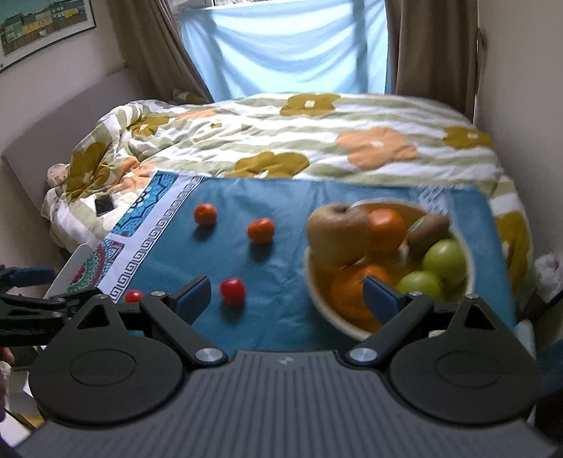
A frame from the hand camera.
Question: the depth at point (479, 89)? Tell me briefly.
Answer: Point (479, 89) has a depth from the camera of 97.6 cm.

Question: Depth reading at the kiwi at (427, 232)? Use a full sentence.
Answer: As far as I can tell, the kiwi at (427, 232) is 27.6 cm from the camera.

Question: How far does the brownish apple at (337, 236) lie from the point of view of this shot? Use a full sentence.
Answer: In camera coordinates, the brownish apple at (337, 236) has a depth of 25.3 cm.

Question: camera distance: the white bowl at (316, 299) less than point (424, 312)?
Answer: no

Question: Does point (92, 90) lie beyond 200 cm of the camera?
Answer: no

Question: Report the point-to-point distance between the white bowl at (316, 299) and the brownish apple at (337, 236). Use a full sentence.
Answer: The 3D distance between the white bowl at (316, 299) and the brownish apple at (337, 236) comes to 6.7 cm.

